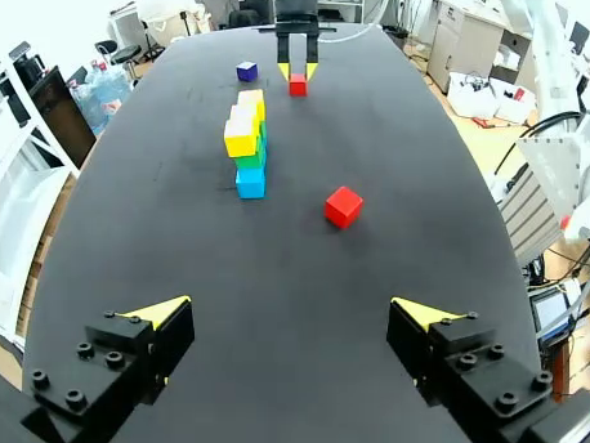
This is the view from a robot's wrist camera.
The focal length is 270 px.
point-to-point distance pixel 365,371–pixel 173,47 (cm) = 93.7
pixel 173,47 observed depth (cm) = 66.5
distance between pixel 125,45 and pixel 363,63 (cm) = 305.1
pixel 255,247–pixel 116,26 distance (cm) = 317.7
